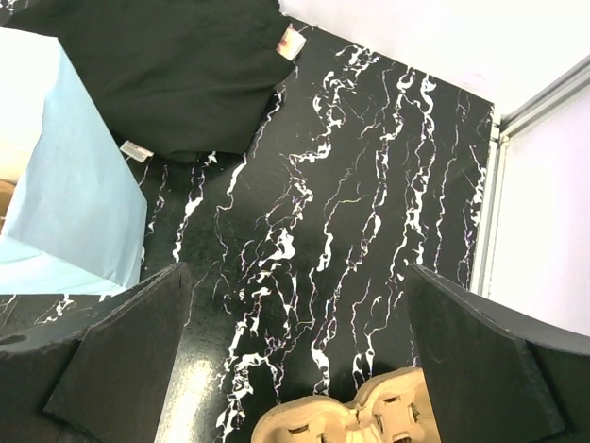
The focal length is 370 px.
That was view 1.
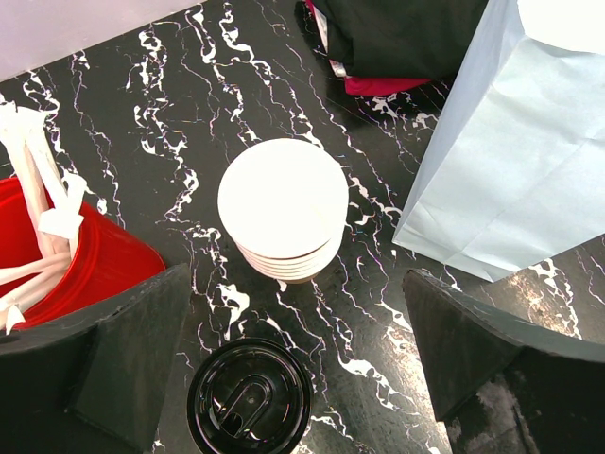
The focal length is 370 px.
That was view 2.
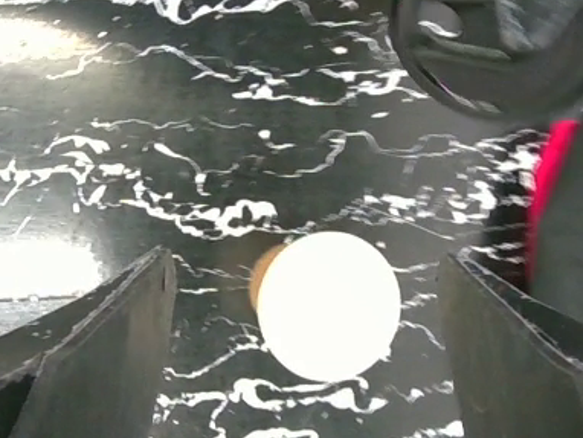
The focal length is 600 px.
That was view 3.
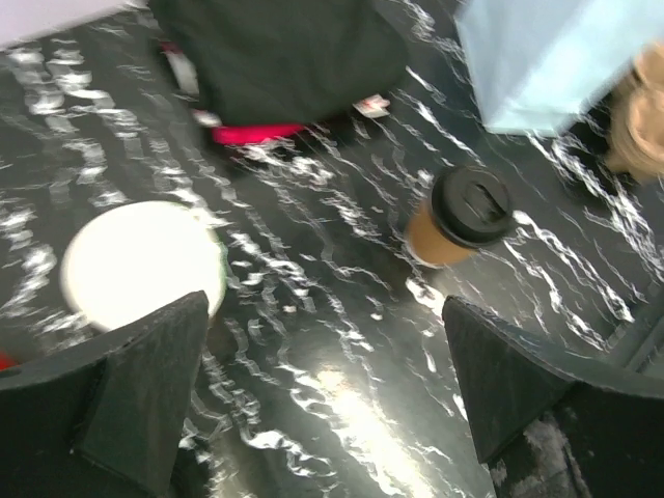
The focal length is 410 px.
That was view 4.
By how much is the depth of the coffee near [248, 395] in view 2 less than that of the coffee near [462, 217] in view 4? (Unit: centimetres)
7.5cm.
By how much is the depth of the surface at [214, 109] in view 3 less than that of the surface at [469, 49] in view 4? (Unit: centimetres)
15.5cm.
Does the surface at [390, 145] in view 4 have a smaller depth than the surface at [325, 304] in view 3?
No.
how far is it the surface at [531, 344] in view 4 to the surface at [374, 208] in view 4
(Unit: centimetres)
38.3cm.
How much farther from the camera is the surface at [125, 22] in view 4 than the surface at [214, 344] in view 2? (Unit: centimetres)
13.9cm.
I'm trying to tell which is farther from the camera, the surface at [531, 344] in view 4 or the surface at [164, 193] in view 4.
The surface at [164, 193] in view 4.
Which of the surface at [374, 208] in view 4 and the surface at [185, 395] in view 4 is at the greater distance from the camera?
The surface at [374, 208] in view 4.
